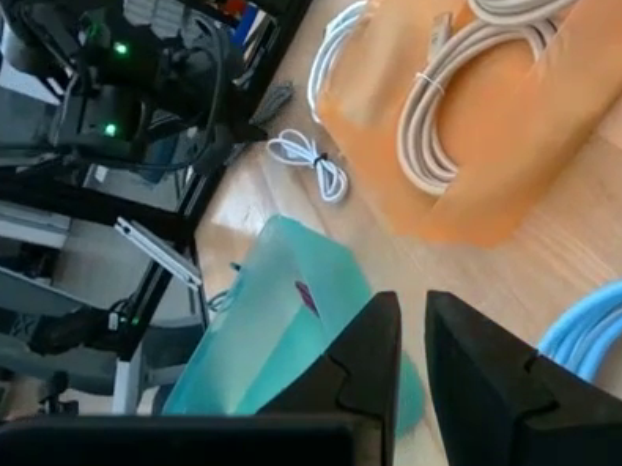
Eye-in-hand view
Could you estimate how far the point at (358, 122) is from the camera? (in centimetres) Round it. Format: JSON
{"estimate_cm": 40}
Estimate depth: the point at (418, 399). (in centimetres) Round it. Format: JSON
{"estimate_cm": 32}
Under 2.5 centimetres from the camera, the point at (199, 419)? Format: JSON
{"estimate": false}
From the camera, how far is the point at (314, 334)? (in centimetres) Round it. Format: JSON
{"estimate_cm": 44}
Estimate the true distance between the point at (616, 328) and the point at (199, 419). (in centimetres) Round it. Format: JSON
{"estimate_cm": 23}
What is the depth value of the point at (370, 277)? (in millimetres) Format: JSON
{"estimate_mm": 392}
